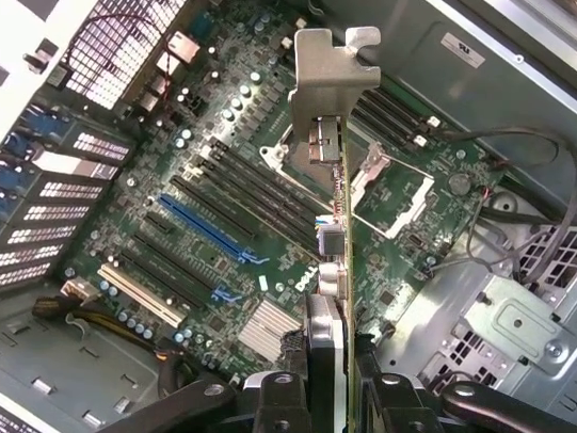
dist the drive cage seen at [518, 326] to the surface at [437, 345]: 10.7 centimeters
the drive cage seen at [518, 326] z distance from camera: 30.2 centimeters
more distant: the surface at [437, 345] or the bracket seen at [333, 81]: the surface at [437, 345]
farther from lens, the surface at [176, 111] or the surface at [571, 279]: the surface at [176, 111]
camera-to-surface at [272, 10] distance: 37.9 centimeters
